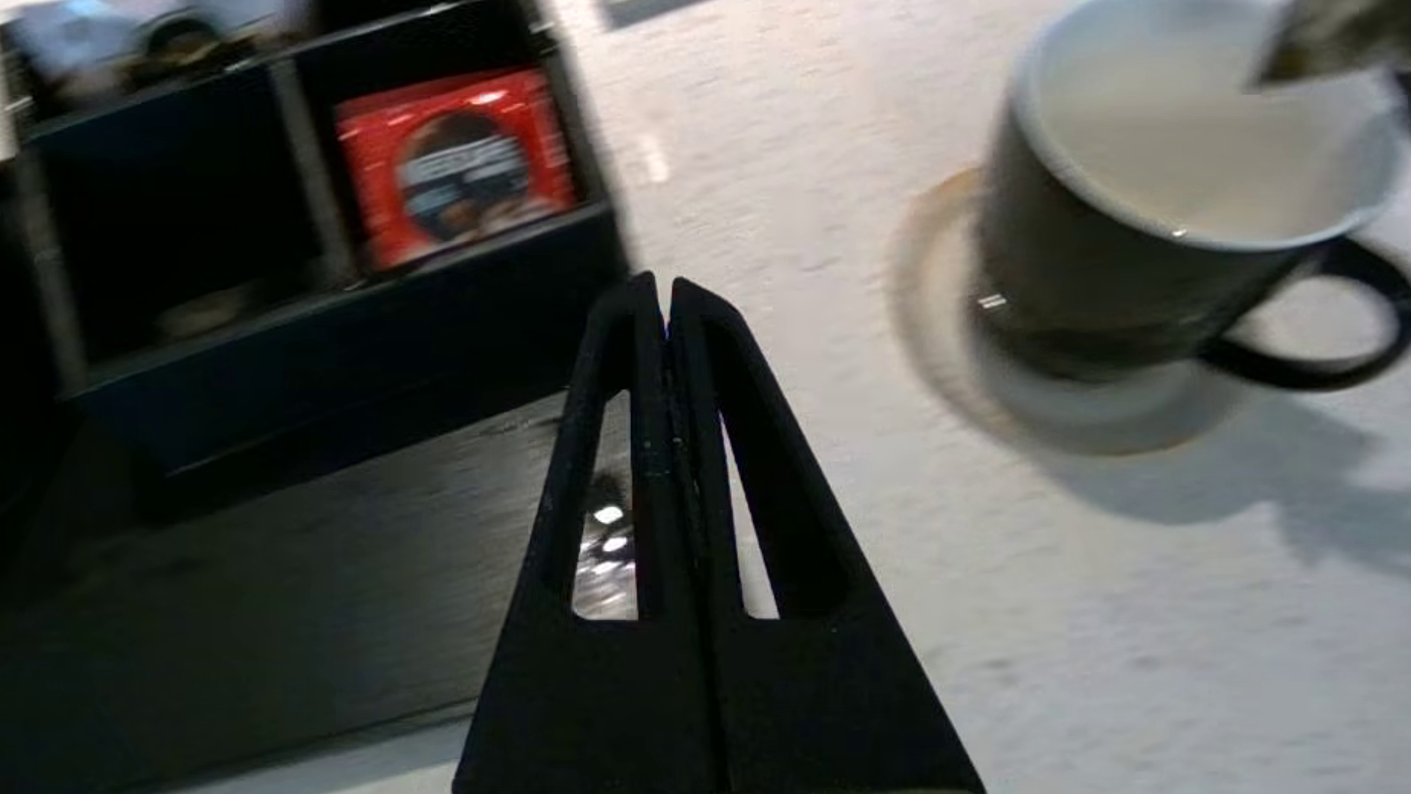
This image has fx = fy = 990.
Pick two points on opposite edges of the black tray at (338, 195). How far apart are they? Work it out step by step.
True size ≈ 16.5 cm
Endpoints: (43, 291), (584, 116)
Apparent size = √((584 − 43)² + (291 − 116)²) = 569 px
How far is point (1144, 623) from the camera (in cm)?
28.0
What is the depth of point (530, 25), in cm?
31.0
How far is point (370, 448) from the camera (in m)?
0.318
